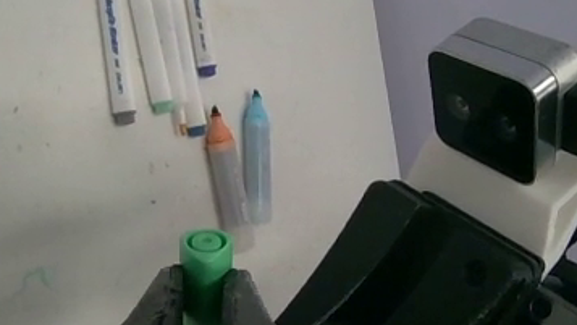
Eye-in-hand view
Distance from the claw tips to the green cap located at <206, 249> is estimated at 1.2 cm.
